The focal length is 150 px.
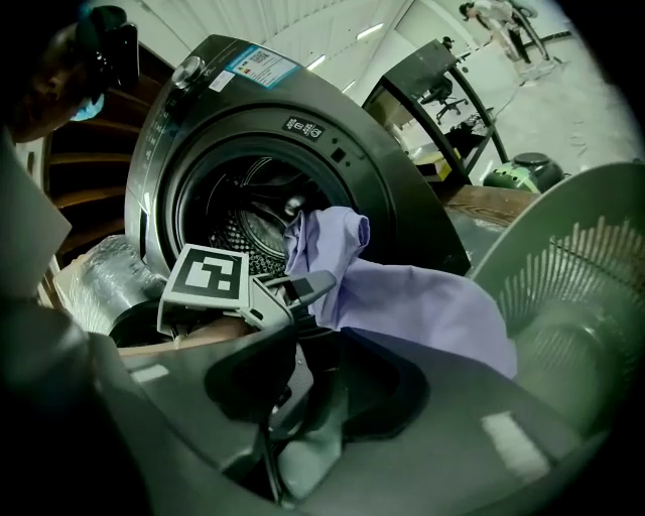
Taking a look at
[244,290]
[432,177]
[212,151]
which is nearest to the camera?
[244,290]

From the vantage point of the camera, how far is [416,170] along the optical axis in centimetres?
21.2

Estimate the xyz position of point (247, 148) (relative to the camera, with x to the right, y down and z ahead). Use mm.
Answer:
(-112, -160, 194)

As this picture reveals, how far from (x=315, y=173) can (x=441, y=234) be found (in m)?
0.27

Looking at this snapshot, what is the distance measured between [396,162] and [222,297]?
0.28 metres

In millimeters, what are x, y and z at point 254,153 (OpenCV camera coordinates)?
(-102, -152, 199)

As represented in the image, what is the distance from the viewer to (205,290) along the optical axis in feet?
0.31

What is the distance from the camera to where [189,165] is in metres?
0.19

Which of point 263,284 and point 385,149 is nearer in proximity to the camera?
point 263,284

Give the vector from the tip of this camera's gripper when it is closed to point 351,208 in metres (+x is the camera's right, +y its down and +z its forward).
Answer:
(0.055, -0.125, 0.131)

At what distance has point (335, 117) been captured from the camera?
0.17m

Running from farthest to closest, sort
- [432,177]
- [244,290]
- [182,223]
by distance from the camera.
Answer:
[432,177], [182,223], [244,290]

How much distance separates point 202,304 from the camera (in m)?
0.09

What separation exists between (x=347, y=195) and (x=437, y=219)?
184 millimetres

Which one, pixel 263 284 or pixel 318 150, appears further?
pixel 318 150

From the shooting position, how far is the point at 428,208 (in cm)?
23.7

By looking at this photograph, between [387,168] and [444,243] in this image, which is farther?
[444,243]

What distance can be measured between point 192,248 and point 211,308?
62 millimetres

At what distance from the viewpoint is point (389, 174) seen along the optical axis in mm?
210

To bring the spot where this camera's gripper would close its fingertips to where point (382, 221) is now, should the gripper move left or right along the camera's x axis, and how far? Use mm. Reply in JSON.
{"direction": "right", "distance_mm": 110}

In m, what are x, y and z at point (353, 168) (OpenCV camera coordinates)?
(0.049, -0.127, 0.211)

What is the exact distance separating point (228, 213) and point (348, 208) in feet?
1.93

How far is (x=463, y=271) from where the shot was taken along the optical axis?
30.6 cm

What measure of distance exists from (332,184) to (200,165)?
8.85 inches

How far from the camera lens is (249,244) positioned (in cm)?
68.9

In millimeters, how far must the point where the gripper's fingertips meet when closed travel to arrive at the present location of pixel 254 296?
51
